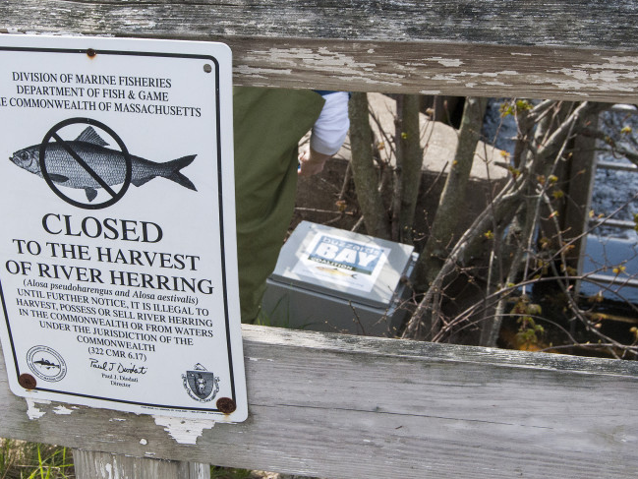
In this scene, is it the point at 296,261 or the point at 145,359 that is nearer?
the point at 145,359

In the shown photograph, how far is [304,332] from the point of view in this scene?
126 centimetres

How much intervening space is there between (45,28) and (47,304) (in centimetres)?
45

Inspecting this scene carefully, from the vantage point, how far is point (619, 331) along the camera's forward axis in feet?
16.5

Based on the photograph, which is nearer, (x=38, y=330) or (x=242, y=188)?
(x=38, y=330)

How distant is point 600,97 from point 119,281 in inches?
30.9

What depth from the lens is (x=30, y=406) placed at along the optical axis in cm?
135

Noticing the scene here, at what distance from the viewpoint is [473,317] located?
408cm

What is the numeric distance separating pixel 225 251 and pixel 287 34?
0.33 metres

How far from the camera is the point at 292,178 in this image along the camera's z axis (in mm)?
2876

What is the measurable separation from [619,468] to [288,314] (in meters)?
2.51

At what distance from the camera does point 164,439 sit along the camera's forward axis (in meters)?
1.34

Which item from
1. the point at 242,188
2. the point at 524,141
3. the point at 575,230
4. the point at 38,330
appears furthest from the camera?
the point at 575,230

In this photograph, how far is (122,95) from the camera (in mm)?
1082

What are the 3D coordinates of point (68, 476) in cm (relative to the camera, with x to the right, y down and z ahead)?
(-87, 83, 259)

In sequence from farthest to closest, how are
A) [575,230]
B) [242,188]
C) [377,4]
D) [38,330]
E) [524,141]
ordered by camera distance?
[575,230] → [524,141] → [242,188] → [38,330] → [377,4]

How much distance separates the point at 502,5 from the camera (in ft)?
3.50

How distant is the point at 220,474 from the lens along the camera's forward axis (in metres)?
2.85

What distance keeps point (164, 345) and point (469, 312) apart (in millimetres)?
2363

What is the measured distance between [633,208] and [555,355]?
5.41 metres

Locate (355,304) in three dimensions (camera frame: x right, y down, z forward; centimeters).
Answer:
(17, 31, 355)

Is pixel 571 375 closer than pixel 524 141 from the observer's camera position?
Yes

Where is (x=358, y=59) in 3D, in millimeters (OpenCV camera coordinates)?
(57, -262, 1101)
